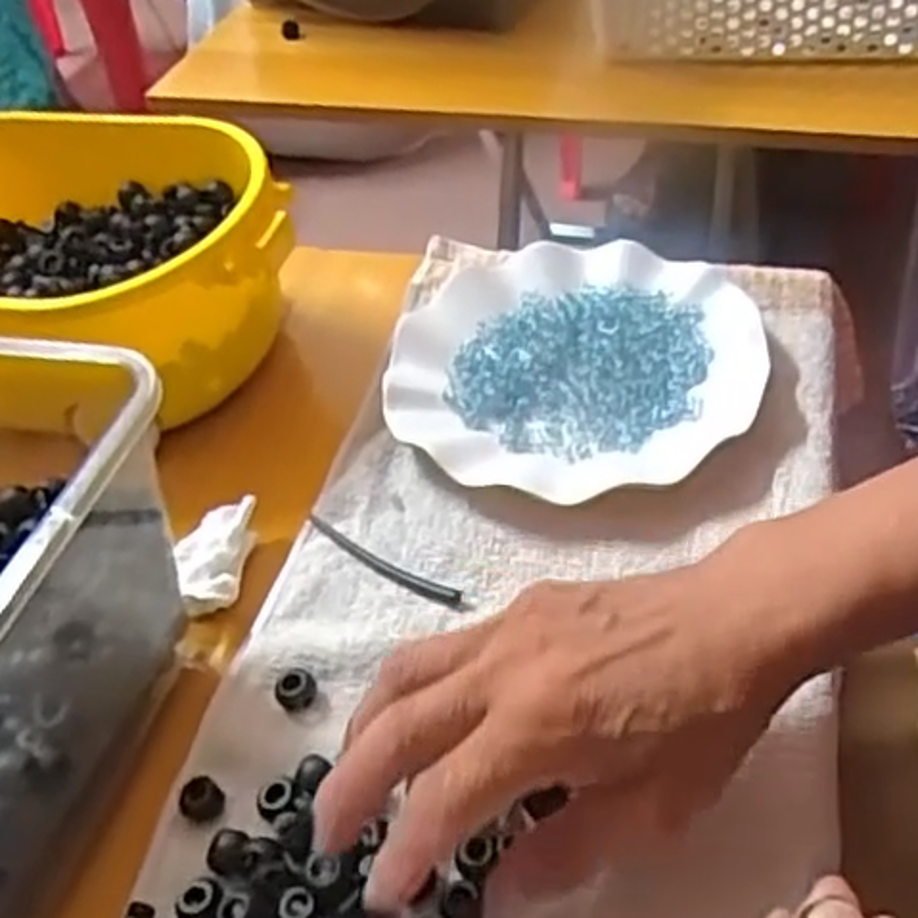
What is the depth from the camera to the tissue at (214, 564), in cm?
48.3
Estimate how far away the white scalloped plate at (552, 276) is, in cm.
57.1
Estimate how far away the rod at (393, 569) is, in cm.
49.2
